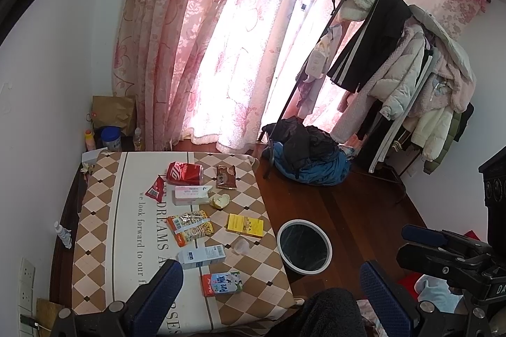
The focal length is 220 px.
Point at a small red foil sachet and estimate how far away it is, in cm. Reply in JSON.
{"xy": [156, 188], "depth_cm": 53.9}
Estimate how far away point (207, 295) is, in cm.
42.8
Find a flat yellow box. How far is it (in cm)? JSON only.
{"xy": [245, 226], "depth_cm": 59.2}
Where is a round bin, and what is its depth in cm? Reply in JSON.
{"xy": [304, 250], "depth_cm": 98.4}
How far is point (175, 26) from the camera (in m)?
0.644
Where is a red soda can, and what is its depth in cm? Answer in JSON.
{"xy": [185, 173], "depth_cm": 58.5}
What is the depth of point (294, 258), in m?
1.026
